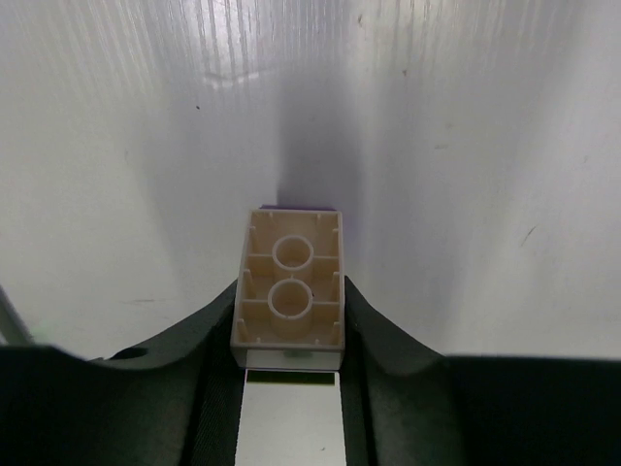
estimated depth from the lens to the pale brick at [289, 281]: 11 centimetres
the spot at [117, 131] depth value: 14 centimetres
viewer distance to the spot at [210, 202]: 15 centimetres
